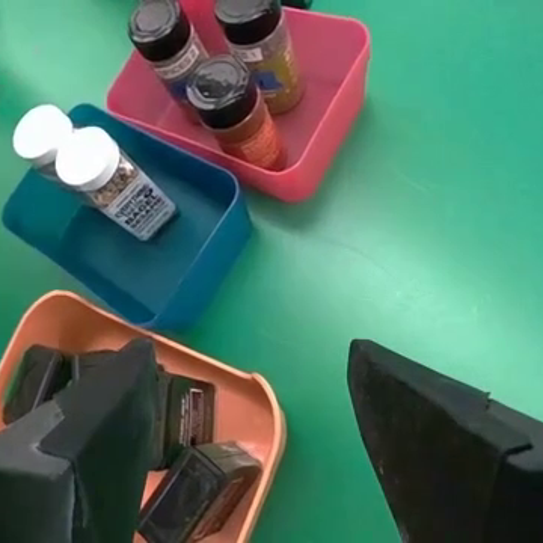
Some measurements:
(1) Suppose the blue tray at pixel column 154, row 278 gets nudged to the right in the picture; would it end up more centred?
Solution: yes
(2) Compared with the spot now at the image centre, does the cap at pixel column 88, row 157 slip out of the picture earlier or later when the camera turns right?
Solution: earlier
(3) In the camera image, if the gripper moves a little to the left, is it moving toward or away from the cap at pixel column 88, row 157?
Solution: toward
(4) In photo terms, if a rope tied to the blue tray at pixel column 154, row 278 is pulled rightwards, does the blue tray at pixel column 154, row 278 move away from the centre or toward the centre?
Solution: toward the centre
